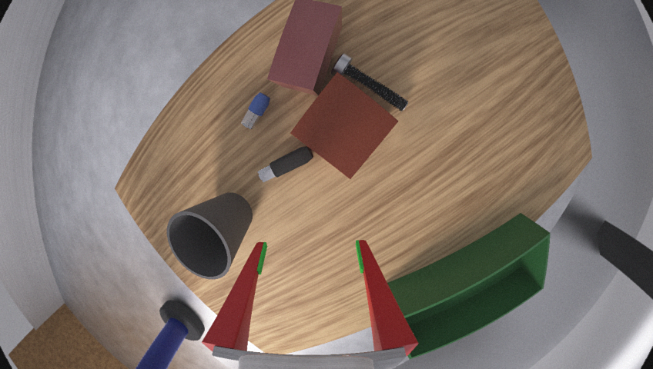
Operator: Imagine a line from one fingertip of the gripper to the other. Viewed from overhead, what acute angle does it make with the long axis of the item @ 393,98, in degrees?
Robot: 33°
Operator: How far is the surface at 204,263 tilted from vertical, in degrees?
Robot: 8°
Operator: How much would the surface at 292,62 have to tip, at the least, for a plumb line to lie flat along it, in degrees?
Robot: 90°
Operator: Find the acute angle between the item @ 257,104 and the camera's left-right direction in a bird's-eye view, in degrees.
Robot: 56°
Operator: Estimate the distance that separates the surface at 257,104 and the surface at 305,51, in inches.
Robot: 3 inches
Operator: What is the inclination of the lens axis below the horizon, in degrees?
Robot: 73°
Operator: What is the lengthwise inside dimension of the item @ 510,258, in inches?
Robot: 8 inches
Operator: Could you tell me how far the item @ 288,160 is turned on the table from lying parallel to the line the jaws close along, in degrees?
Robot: 25°
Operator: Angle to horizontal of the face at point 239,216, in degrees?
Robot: 83°
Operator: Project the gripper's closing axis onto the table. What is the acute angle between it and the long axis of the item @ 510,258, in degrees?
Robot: 26°
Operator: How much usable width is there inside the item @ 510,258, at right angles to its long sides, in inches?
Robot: 4 inches
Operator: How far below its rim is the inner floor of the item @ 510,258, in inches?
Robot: 2 inches
